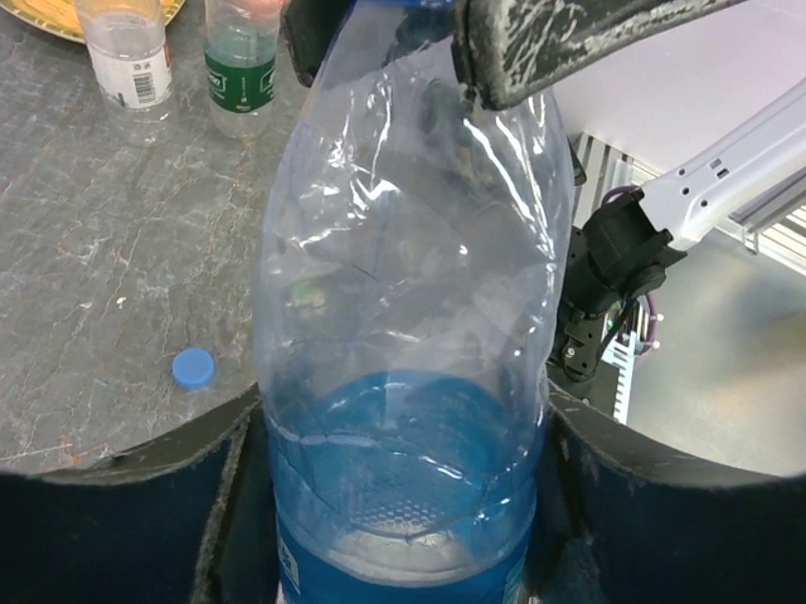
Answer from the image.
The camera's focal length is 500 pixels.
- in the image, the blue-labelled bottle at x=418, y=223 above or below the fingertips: above
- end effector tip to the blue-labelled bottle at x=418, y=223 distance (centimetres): 7
